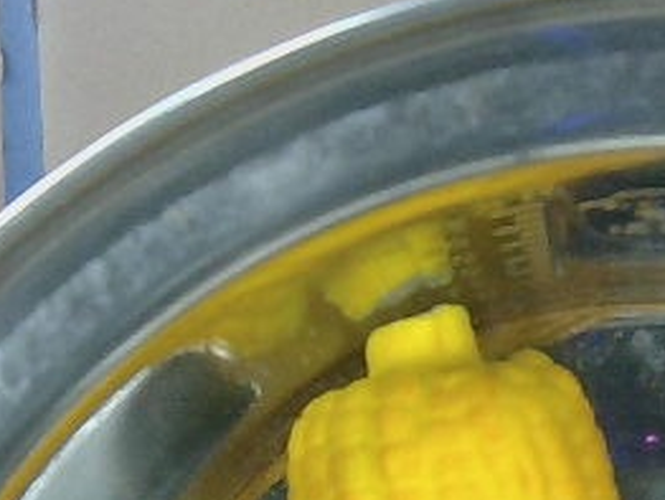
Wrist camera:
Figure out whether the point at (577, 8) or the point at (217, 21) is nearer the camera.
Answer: the point at (577, 8)
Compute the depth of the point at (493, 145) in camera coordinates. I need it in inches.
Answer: 5.6 in
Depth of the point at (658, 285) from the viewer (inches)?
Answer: 7.3 in
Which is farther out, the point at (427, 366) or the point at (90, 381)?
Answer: the point at (427, 366)
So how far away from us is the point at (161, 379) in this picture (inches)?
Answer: 6.4 in
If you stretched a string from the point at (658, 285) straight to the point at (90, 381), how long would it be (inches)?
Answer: 3.5 in
